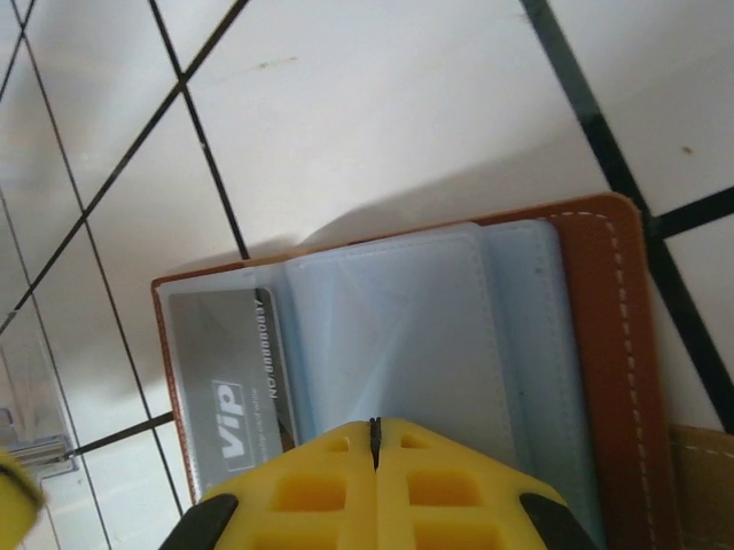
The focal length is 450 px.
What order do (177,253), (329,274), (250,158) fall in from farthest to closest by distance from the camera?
(177,253)
(250,158)
(329,274)

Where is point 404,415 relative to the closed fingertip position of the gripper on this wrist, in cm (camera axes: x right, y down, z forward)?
(0.6, -0.6, 0.2)

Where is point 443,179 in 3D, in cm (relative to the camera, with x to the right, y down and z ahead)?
(1.6, -2.1, 9.6)

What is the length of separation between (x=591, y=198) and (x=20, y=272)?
32.1 cm

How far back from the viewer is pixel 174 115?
0.498 feet

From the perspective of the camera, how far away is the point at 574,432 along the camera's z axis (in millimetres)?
79

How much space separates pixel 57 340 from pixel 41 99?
12.8 centimetres

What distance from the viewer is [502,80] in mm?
85

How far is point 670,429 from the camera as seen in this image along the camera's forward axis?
0.249 ft

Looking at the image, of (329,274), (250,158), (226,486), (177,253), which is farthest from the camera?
(177,253)

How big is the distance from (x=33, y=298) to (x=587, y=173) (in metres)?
0.306

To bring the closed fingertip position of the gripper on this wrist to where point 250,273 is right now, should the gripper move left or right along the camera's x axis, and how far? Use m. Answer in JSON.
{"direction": "left", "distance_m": 0.033}

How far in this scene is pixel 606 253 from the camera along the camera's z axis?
0.248 ft

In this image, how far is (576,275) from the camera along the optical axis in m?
0.079

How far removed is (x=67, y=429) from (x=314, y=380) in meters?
0.233

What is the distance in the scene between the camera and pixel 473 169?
0.092 meters

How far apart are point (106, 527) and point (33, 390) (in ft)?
0.355

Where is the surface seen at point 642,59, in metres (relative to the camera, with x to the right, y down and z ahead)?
(0.044, -0.035, 0.072)

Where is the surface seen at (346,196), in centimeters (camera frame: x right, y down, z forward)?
(-0.5, -2.1, 11.2)

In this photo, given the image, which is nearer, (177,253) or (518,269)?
(518,269)

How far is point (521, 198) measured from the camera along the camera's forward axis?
3.41 inches

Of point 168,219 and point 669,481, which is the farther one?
point 168,219

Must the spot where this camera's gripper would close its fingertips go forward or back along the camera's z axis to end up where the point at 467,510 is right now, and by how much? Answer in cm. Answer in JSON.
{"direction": "back", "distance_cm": 3.4}

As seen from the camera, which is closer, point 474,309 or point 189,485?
point 474,309

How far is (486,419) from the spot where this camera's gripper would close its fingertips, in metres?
0.024

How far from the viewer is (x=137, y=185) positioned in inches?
6.85
